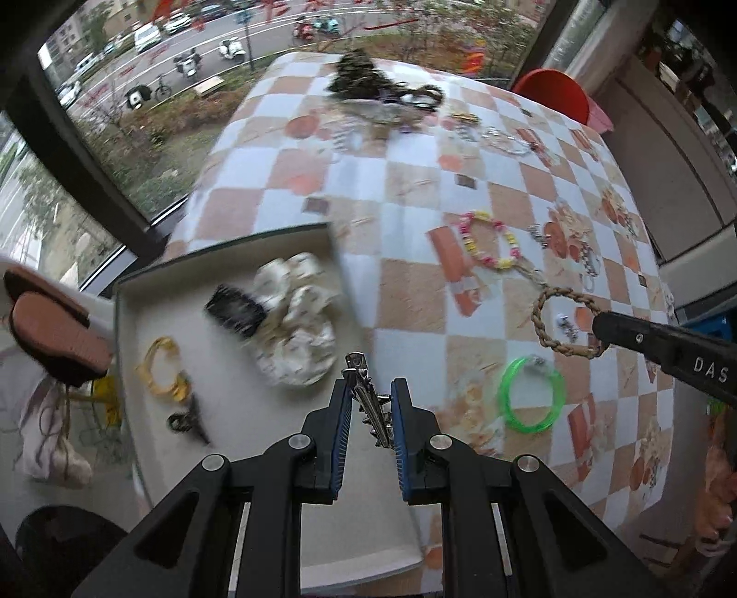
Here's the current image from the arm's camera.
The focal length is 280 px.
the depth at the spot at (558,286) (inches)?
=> 11.0 inches.
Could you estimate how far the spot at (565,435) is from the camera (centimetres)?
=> 23.3 centimetres.
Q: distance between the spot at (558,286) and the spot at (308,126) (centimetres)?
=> 36.3 centimetres.
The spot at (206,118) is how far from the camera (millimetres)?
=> 1256 millimetres.
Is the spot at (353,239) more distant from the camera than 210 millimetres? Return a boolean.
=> True
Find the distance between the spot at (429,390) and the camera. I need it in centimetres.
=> 23.3 centimetres.
